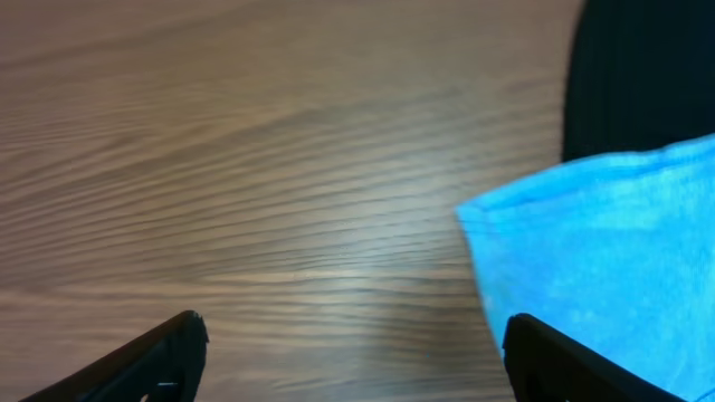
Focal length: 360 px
What is the separation between the fingertips and the blue cloth seen at (592,235)? 0.19 m.
